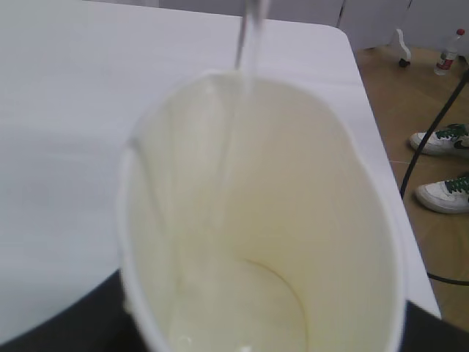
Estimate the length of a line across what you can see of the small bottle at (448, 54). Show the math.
True size ≈ 24.1 cm
Edges: (437, 74), (462, 29)
Apparent size = sqrt((462 - 437)^2 + (74 - 29)^2) = 51 px
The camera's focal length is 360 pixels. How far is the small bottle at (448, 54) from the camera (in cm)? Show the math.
Depth = focal length * true size / apparent size = 360 * 24.1 / 51 = 170.1 cm
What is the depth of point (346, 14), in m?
1.63
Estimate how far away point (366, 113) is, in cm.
33.5
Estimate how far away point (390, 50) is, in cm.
188.6
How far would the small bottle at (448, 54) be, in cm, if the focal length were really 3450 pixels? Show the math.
Depth = focal length * true size / apparent size = 3450 * 24.1 / 51 = 1630.3 cm
